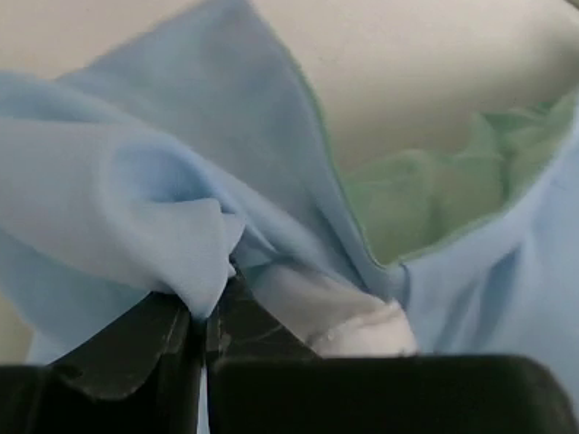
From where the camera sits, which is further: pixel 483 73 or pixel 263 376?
pixel 483 73

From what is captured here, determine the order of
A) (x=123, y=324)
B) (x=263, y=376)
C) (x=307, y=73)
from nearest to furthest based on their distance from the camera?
(x=263, y=376) < (x=123, y=324) < (x=307, y=73)

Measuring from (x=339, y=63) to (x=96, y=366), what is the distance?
1.271 feet

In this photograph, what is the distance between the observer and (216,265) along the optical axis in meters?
0.11

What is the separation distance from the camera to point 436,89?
1.542ft

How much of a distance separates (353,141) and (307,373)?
1.333 ft

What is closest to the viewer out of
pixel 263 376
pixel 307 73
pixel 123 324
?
pixel 263 376

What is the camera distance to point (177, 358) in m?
0.09

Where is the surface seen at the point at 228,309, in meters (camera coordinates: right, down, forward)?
(-0.011, 0.017, 0.102)

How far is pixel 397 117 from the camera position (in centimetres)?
45.2

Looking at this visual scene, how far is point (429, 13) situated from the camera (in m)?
0.47

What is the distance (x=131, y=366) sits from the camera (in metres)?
0.07

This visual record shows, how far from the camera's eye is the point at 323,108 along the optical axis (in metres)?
0.42

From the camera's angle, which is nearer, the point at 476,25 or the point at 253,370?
the point at 253,370

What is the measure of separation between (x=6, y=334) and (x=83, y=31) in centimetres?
19.5

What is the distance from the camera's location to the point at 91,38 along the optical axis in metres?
0.35

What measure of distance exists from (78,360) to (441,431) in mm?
59

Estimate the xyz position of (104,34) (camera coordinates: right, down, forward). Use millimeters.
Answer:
(-121, -119, 358)

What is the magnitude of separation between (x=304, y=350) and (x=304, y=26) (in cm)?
37.3

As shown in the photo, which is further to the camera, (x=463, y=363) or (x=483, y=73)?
(x=483, y=73)

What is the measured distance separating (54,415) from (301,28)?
1.350ft

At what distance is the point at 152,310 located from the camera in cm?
10.0

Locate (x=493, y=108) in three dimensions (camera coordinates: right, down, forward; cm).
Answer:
(16.9, -9.1, 49.4)
